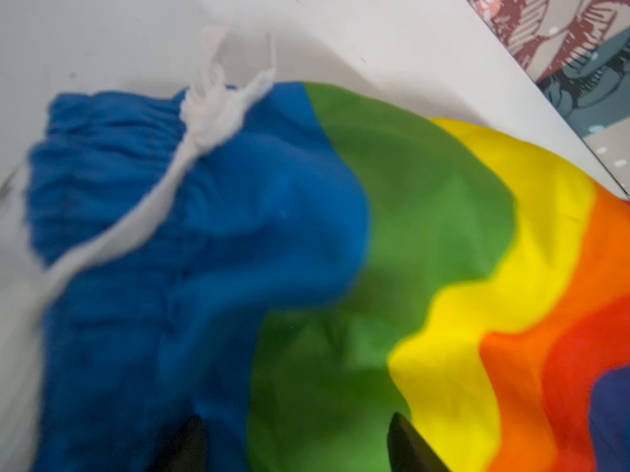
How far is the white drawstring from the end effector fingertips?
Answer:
roughly 7.9 centimetres
